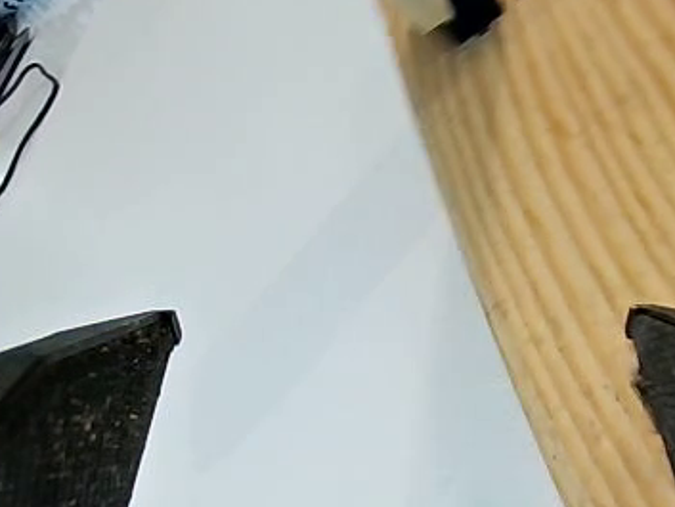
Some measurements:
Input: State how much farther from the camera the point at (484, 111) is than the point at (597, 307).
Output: 5 cm
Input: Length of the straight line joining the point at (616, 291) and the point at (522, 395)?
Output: 3 cm
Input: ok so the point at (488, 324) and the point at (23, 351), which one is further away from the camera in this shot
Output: the point at (488, 324)
